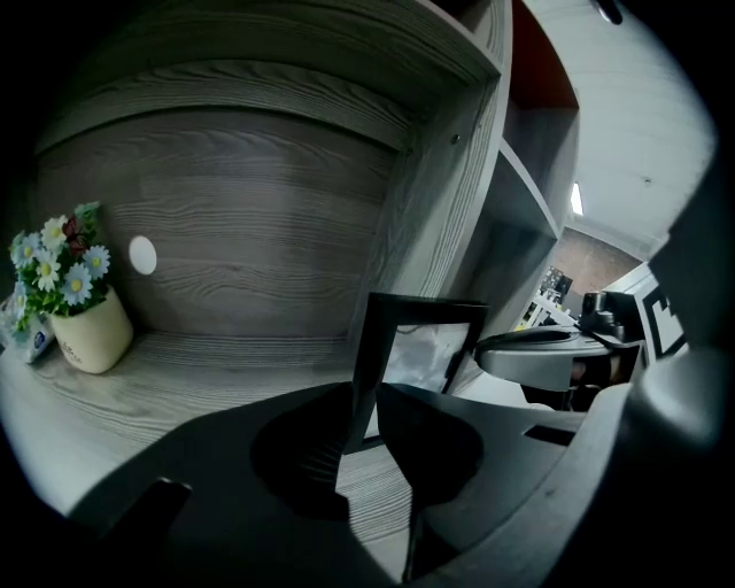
measured depth of the vertical shelf divider located at <450, 218> (cm) = 11
